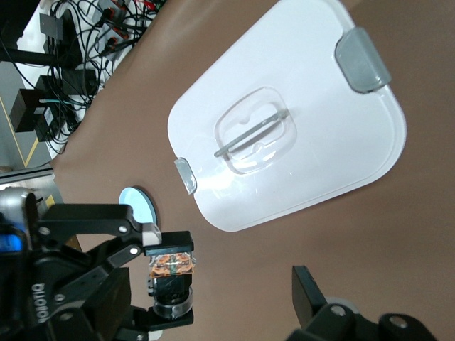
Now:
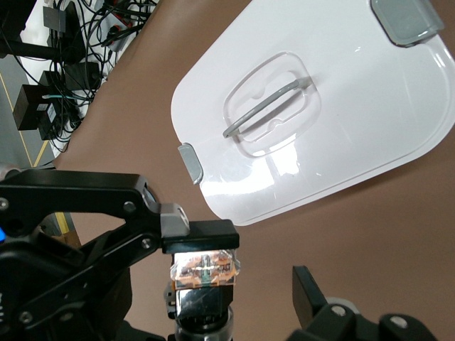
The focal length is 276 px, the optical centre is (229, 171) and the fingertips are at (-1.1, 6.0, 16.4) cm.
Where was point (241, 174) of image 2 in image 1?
[230, 188]
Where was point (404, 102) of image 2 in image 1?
[361, 138]
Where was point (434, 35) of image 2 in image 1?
[382, 86]
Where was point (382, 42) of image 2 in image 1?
[344, 87]
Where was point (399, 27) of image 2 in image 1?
[356, 76]
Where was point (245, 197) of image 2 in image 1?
[234, 208]
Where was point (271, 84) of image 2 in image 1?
[255, 113]
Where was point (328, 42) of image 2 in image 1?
[302, 82]
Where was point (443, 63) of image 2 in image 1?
[390, 110]
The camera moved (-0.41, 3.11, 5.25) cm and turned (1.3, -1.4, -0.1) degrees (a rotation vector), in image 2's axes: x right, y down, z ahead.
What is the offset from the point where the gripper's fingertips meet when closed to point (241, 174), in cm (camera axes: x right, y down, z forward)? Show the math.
Match in image 1: (230, 188)
Lens distortion: small
Without the rotation = (230, 188) rotated by (-1.3, 1.4, 0.1) degrees = (237, 194)
Shift in y = 194 − 174 = 20 px
Pixels from centre = 194 − 171 = 23 px
Depth = (focal length × move down − pixels from centre × move ahead) ÷ shift = (276 × 3.11 − 23 × 5.25) ÷ 20 = (858.36 − 120.75) ÷ 20 = 737.61 ÷ 20 = 36.9 cm
Right of the camera = (x − centre x) × depth ÷ focal length = (241 − 229) × 36.9 ÷ 276 = 1.6 cm
Down from the camera = (y − centre y) × depth ÷ focal length = (174 − 171) × 36.9 ÷ 276 = 0.4 cm
Offset = (right, down, depth) − fingertips = (1.6, 0.4, 36.9) − (-1.1, 6.0, 16.4) = (2.7, -5.6, 20.5) cm
Would the fingertips close on that exact spot? no
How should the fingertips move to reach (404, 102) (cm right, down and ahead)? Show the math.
Match in image 1: (361, 138)
Lens distortion: small
Without the rotation = (361, 138) rotated by (-1.3, 1.4, 0.1) degrees = (369, 144)
Shift in y = 144 − 102 = 42 px
Pixels from centre = 144 − 171 = -27 px
Depth = (focal length × move down − pixels from centre × move ahead) ÷ shift = (276 × 3.11 − (-27) × 5.25) ÷ 42 = (858.36 − (-141.75)) ÷ 42 = 1000.11 ÷ 42 = 23.8 cm
Right of the camera ≈ 15.4 cm
Down from the camera ≈ -6.0 cm
Offset = (right, down, depth) − fingertips = (15.4, -6.0, 23.8) − (-1.1, 6.0, 16.4) = (16.5, -12.0, 7.4) cm
Would the fingertips close on that exact spot? no
